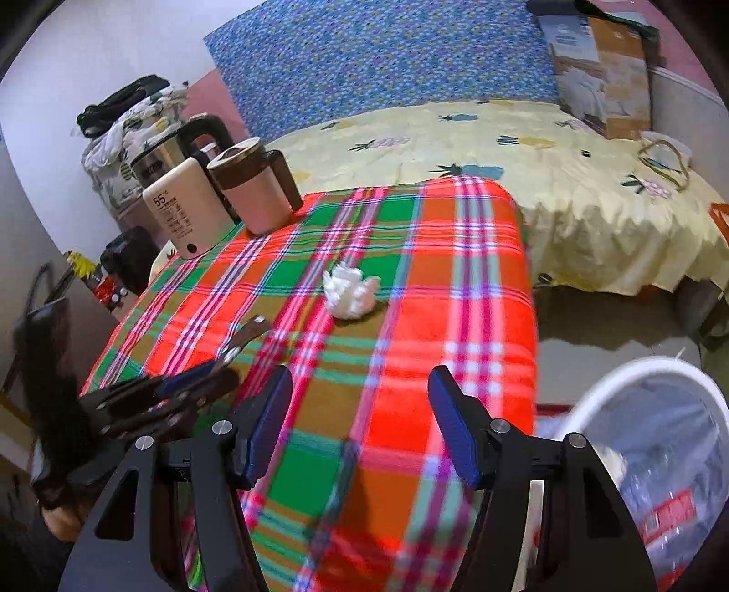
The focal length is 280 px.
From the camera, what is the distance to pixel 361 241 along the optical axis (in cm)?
30.6

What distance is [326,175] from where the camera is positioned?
713 millimetres

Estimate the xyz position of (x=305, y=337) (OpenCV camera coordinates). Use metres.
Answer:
(-0.043, 0.030, 0.237)

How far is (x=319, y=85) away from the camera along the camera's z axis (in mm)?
1049

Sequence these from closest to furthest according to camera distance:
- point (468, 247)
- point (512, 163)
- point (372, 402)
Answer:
point (372, 402), point (468, 247), point (512, 163)

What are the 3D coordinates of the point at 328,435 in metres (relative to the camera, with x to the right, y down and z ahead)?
(-0.018, 0.089, 0.173)

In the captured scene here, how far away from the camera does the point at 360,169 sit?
67.3 cm

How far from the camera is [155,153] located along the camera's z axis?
0.313 metres

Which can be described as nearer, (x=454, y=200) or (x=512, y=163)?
(x=454, y=200)

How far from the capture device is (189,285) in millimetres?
369

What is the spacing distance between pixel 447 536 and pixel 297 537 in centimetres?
9.1

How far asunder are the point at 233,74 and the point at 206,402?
5.346ft

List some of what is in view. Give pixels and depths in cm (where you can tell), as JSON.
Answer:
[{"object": "kettle", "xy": [182, 146], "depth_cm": 34.3}, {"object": "plaid-covered desk", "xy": [479, 283], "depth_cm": 22.2}, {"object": "mug", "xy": [255, 191], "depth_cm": 34.8}, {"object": "white bin", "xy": [606, 387]}, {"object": "brown sachet", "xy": [246, 337], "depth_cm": 20.2}, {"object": "crumpled white tissue", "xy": [349, 292], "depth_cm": 22.1}]

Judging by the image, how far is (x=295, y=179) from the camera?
0.762 m

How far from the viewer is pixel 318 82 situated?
103.8 cm

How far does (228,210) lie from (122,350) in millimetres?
301

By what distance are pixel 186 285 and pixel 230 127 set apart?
4.503 ft

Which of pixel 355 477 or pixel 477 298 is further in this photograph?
pixel 477 298
